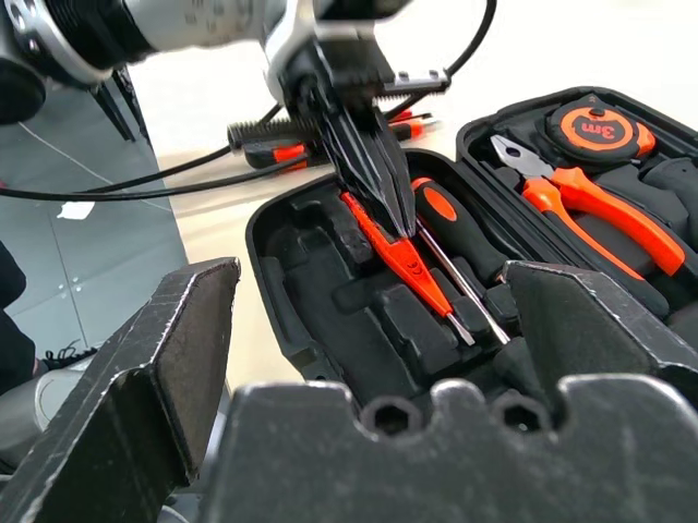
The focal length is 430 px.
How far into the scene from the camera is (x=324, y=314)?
233 millimetres

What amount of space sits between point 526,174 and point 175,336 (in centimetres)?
25.3

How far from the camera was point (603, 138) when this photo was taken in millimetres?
277

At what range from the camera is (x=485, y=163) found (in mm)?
269

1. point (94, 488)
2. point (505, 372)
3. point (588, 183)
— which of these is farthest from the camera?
point (588, 183)

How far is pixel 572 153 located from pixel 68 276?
1.374 meters

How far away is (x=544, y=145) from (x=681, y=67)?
19.5cm

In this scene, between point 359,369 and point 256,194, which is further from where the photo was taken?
point 256,194

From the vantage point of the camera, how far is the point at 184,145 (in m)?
0.359

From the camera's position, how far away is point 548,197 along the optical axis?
0.249 m

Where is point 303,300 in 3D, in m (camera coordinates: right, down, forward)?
(-0.022, 0.022, 0.239)

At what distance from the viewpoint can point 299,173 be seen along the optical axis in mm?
320

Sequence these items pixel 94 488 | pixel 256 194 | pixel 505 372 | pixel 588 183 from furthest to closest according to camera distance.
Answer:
pixel 256 194 > pixel 588 183 > pixel 505 372 > pixel 94 488

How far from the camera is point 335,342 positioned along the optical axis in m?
0.221

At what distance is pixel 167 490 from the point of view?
2.54 inches

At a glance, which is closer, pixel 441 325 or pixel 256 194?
pixel 441 325

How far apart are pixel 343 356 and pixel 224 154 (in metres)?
0.200

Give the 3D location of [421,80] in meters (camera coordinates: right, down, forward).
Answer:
(0.043, -0.100, 0.238)

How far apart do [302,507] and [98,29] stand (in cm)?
26.8

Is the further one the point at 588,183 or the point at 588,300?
the point at 588,183

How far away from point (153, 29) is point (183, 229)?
12.4 centimetres

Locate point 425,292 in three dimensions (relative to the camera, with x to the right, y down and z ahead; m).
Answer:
(0.042, 0.017, 0.223)

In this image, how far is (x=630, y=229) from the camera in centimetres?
23.7
